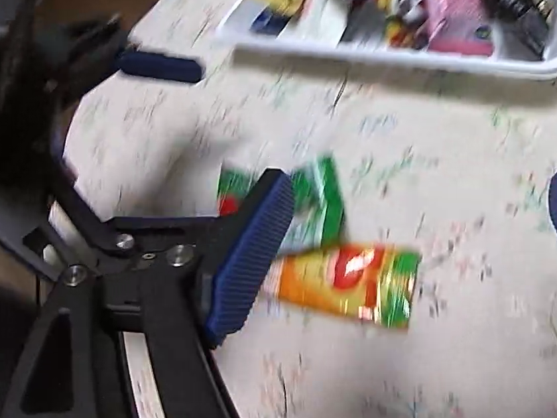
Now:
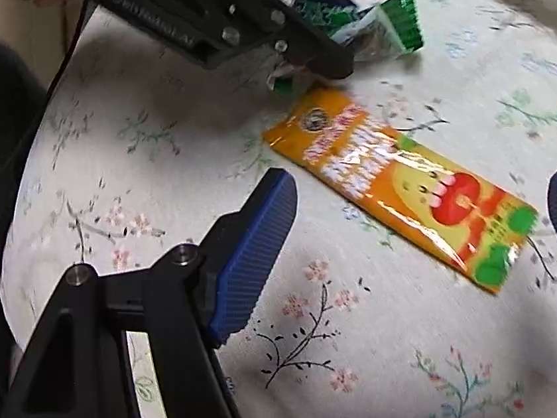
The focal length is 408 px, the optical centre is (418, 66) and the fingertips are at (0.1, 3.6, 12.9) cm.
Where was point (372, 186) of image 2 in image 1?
[281, 282]
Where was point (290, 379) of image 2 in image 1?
out of view
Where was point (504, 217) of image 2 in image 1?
[390, 267]
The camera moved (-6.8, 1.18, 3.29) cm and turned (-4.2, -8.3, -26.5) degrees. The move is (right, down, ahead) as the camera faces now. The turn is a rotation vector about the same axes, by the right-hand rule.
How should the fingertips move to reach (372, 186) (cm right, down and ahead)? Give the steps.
In image 1: (281, 282)
Lens distortion: too large to triangulate
Depth by eye ≈ 16.7 cm
Right of the camera ≈ -2.0 cm
Down from the camera ≈ 5.1 cm
From the fingertips = (right, down, depth) - fingertips = (-2.0, 5.1, 16.7) - (0.1, 3.6, 12.9) = (-2.1, 1.5, 3.8) cm
Is that point where the fingertips would close? no
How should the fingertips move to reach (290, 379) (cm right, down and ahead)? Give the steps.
In image 1: out of view, so can't triangulate
Depth by eye ≈ 11.7 cm
Right of the camera ≈ -4.9 cm
Down from the camera ≈ 12.1 cm
From the fingertips = (right, down, depth) - fingertips = (-4.9, 12.1, 11.7) - (0.1, 3.6, 12.9) = (-5.0, 8.5, -1.2) cm
Is that point where the fingertips would close? no
